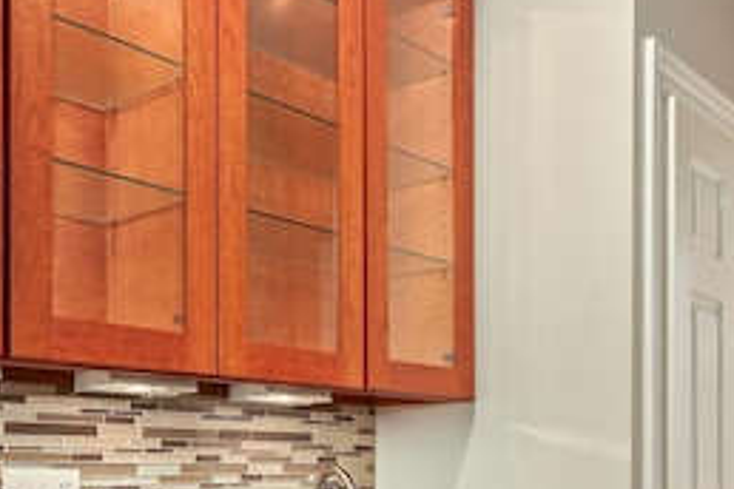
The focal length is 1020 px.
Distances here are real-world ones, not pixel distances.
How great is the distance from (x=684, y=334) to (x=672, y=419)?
0.67ft

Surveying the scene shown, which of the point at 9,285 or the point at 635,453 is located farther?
the point at 635,453

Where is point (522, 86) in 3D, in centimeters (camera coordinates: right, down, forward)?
(36, -36, 246)

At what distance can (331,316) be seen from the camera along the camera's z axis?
6.72 feet

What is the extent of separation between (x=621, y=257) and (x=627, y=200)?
123 millimetres

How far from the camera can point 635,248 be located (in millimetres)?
2221

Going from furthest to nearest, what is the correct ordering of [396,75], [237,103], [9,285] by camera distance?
1. [396,75]
2. [237,103]
3. [9,285]

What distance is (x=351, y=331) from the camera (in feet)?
6.79

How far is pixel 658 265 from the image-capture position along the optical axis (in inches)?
88.8

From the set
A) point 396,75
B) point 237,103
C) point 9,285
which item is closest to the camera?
point 9,285

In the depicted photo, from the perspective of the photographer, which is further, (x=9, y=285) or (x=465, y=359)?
(x=465, y=359)

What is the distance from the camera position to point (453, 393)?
2.33 meters

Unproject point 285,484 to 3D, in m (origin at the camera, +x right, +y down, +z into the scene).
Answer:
(-0.19, 0.56, 2.31)

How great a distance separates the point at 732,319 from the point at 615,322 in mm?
563

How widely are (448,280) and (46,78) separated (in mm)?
1065

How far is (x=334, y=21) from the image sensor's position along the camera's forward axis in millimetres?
2171

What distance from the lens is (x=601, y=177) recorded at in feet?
7.52

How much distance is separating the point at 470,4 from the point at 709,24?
61 centimetres

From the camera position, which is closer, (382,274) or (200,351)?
(200,351)

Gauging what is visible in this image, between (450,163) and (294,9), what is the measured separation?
0.55 m

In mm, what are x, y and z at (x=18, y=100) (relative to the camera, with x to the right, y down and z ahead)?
(-527, -212, 1579)

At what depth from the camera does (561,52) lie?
7.88ft

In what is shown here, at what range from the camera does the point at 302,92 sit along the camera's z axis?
2.09 metres
